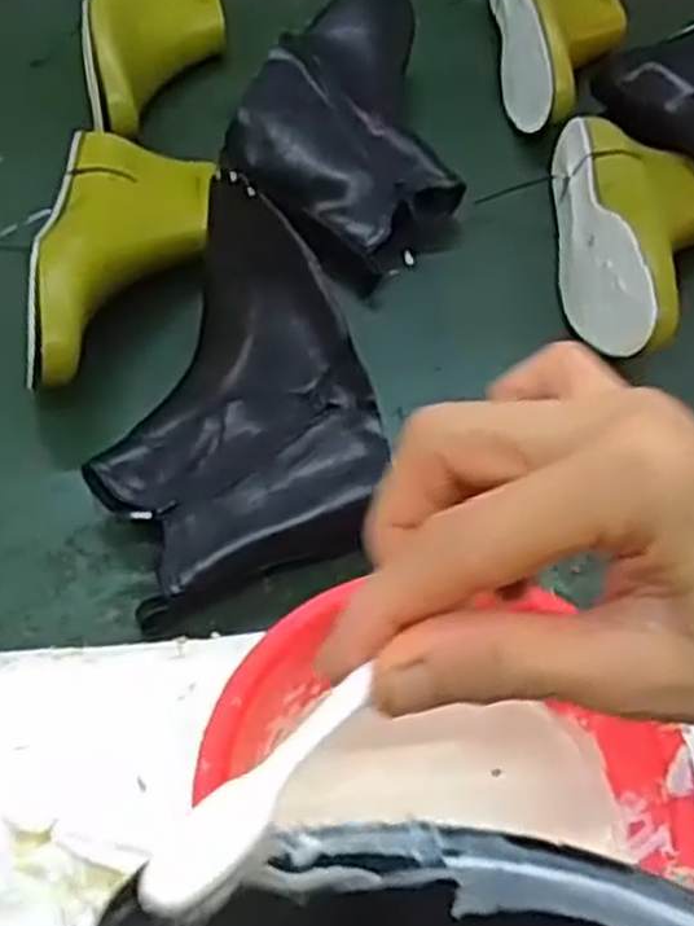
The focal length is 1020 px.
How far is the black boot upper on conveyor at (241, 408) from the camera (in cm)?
58.5
